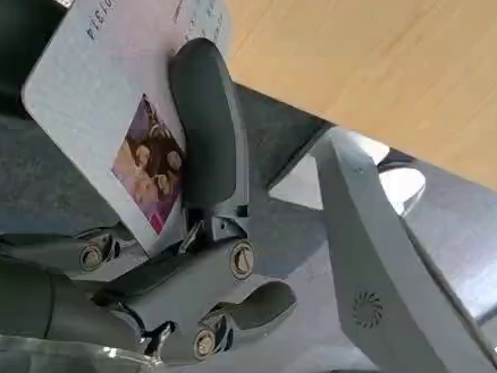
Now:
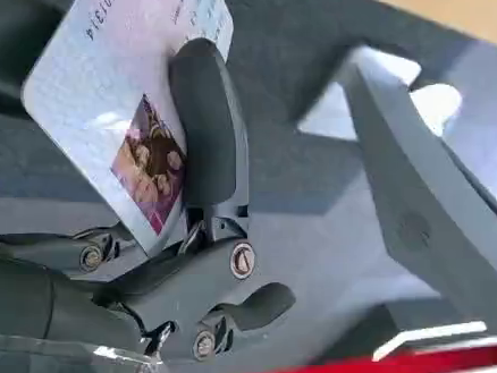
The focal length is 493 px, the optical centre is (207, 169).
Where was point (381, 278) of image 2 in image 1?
[335, 347]
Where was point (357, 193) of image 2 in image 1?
[319, 262]
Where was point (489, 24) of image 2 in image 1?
[439, 153]
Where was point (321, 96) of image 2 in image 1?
[294, 165]
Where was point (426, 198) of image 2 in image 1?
[381, 279]
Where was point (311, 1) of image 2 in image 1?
hidden
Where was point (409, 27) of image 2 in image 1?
hidden
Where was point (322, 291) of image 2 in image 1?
[275, 353]
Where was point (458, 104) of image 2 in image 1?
[422, 187]
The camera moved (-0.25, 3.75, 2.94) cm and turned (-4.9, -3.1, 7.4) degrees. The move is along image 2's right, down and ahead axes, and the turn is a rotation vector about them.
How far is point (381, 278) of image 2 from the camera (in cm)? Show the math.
In image 1: (335, 347)
Lens distortion: small
Without the rotation = (335, 347) rotated by (4.9, 3.1, -7.4) degrees = (379, 284)
Parallax in y = 284 - 278 = 6 px, too small to triangulate
Depth ≈ 287.9 cm
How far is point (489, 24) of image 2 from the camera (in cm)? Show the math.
In image 1: (439, 153)
Lens distortion: small
Without the rotation = (439, 153) rotated by (4.9, 3.1, -7.4) degrees = (468, 77)
Parallax in y = 77 - 24 = 53 px
Pixels from centre = 77 - 169 = -92 px
Depth = (focal length · move down - pixels from centre · move ahead) / parallax = (493 · 3.75 - (-92) · 2.94) / 53 = (1848.75 - (-270.48)) / 53 = 2119.23 / 53 = 40.0 cm
